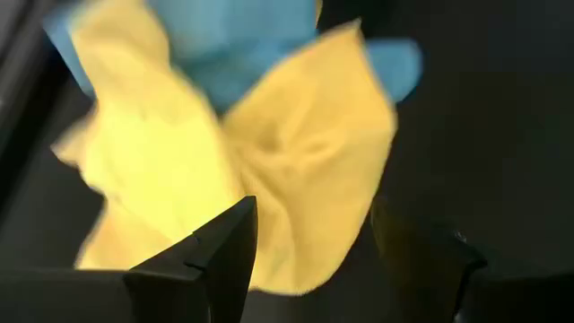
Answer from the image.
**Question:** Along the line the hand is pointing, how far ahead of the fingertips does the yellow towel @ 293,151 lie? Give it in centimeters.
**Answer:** 10.6 cm.

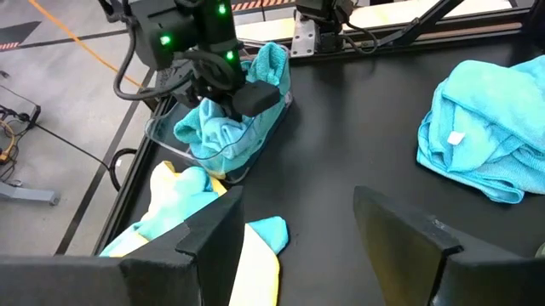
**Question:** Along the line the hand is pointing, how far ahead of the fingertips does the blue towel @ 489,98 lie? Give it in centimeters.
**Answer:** 28.3 cm.

